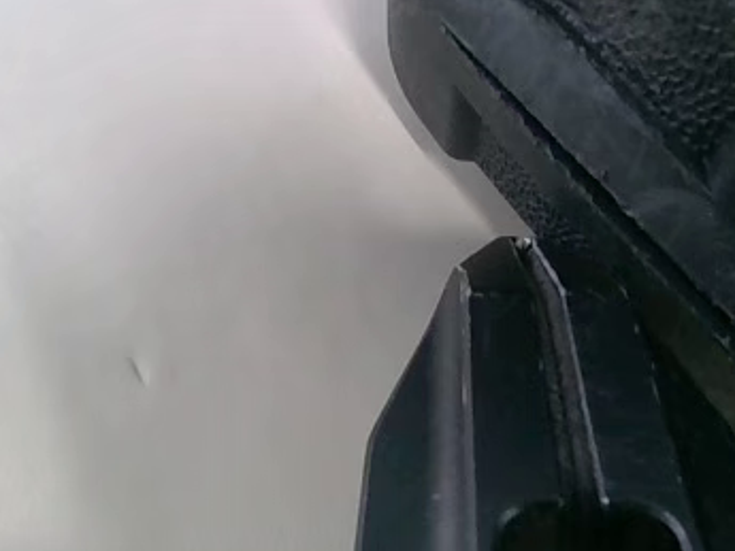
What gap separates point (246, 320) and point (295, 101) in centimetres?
3.0

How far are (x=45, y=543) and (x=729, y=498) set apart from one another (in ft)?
0.221

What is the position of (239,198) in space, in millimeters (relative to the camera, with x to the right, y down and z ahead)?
(-15, -9, 104)

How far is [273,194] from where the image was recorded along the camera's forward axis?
10.5cm

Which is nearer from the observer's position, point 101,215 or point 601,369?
point 601,369

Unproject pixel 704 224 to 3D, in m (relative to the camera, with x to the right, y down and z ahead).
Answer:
(0.028, -0.004, 0.066)

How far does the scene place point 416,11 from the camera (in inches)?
3.34

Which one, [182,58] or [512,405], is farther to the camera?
[182,58]

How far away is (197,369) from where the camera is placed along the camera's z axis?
0.319 ft

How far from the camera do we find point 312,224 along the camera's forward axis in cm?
10.4

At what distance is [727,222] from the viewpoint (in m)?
0.065

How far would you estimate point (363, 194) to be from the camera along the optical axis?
0.106 m

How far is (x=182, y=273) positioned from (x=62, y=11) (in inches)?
1.57

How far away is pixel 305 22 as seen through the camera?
0.369 feet

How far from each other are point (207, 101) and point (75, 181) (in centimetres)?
1.9

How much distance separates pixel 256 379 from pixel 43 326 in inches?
0.96

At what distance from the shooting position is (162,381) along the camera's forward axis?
0.097 m

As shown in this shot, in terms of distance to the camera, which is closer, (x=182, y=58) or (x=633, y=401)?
(x=633, y=401)

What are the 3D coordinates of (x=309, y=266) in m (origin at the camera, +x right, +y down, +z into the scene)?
(-0.007, -0.001, 0.102)

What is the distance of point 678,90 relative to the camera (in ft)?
0.208

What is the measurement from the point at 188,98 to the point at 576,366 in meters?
0.065
